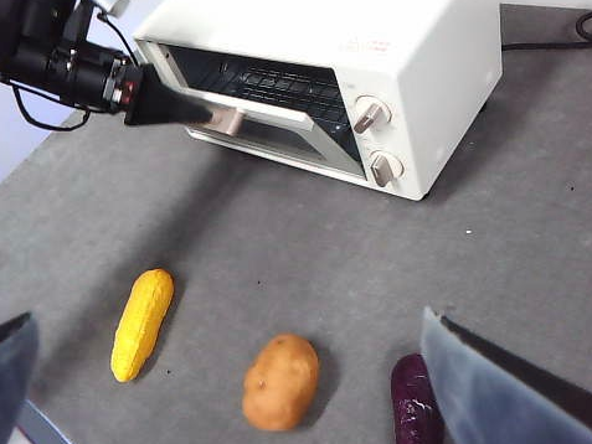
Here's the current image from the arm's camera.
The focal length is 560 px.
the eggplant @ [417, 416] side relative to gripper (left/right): Right.
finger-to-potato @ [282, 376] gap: 3.7cm.
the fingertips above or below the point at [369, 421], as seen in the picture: Above.
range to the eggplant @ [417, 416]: 45.8cm.
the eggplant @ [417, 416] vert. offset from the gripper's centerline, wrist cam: 24.3cm down.
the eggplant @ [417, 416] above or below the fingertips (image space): Below.
